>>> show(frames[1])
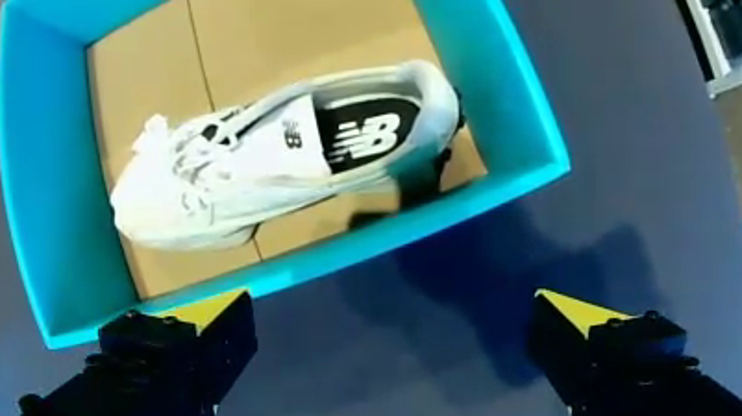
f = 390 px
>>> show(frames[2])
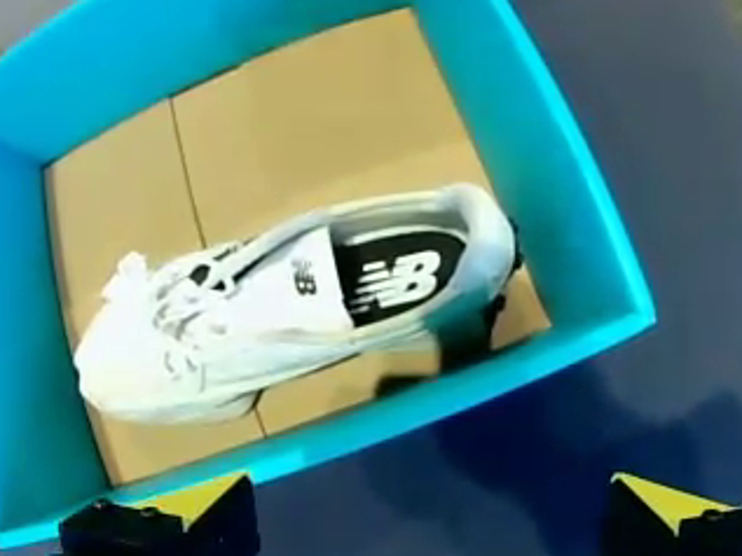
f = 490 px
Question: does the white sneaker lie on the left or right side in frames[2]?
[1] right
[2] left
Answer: [2] left

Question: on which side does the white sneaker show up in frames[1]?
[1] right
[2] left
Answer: [2] left

